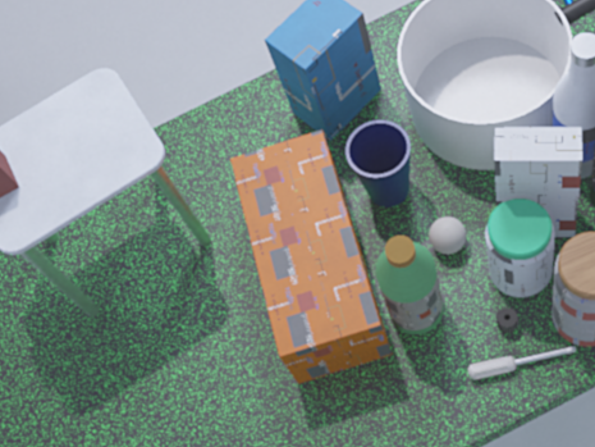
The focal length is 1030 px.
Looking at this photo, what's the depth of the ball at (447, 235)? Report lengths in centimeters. Maybe 116.7cm.
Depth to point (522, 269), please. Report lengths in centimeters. Depth: 108.2cm.
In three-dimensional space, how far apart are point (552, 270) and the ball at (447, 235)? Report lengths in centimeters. It comes to 12.5cm.
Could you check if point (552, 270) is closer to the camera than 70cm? No
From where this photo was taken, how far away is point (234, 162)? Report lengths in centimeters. Somewhere near 119.5cm.
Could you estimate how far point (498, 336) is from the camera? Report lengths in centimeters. Approximately 114.7cm.
